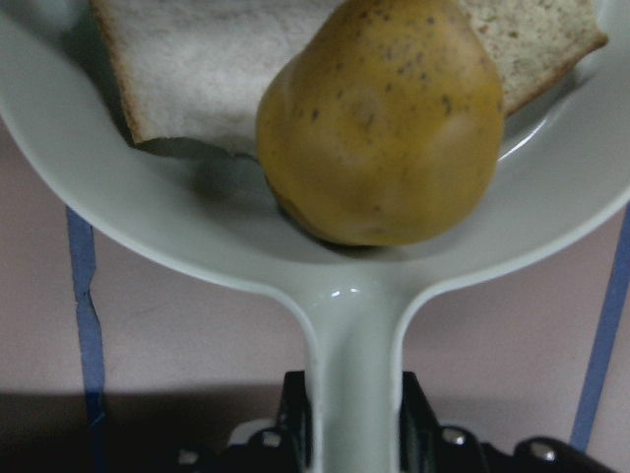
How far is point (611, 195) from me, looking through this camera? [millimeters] 132 millimeters
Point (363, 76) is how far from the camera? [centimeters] 11.4 centimeters
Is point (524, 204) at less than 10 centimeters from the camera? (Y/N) N
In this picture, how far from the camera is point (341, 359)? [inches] 5.2 inches
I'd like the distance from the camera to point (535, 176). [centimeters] 15.8 centimeters
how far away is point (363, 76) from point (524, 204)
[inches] 2.9 inches
